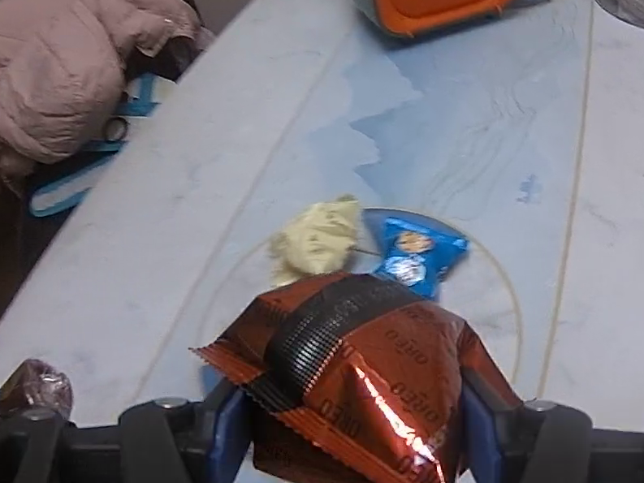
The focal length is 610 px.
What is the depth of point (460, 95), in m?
0.614
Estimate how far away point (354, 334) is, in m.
0.123
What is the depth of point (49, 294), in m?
0.531
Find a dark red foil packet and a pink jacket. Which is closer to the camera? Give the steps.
Dark red foil packet: at (358, 364), depth ~ 11.8 cm
Pink jacket: at (37, 66), depth ~ 100.1 cm
Compare the depths: 11.8 < 100.1
Closer to the camera: dark red foil packet
